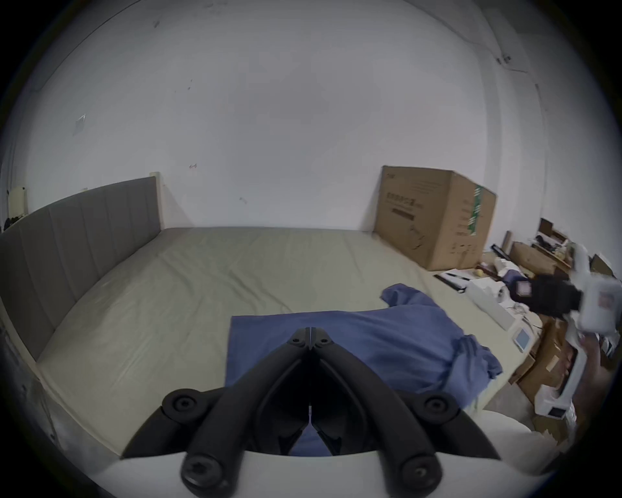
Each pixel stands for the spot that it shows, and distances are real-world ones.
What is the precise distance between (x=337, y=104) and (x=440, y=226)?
3.123 ft

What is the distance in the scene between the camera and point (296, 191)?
1.115 metres

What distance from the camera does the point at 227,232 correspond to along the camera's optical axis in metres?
0.988

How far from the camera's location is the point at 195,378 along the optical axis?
244 mm

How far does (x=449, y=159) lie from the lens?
121.5cm

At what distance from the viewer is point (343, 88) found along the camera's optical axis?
2.891 ft

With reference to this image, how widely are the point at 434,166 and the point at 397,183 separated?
2.012ft

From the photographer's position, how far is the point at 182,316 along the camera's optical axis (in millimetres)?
379

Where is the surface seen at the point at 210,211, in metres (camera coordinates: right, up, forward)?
(-0.644, 0.243, 1.043)

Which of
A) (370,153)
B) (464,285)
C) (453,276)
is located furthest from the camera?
(370,153)

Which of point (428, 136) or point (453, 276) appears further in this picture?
point (428, 136)

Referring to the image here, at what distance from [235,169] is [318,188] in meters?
0.534

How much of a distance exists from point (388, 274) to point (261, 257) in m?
0.526

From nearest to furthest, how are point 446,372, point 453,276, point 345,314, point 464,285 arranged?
point 446,372 < point 345,314 < point 464,285 < point 453,276

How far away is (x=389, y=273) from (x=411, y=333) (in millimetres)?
351

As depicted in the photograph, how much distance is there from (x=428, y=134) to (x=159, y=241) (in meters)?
2.007

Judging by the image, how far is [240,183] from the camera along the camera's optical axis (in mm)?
1022

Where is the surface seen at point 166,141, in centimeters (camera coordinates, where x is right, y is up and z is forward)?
(-91.6, 68.5, 78.3)

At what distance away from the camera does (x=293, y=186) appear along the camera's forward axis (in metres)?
1.097

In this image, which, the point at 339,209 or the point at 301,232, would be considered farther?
the point at 339,209

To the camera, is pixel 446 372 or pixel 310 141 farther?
pixel 310 141

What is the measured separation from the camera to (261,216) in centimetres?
113.2

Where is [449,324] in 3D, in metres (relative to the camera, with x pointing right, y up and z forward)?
(0.406, -0.220, 0.410)
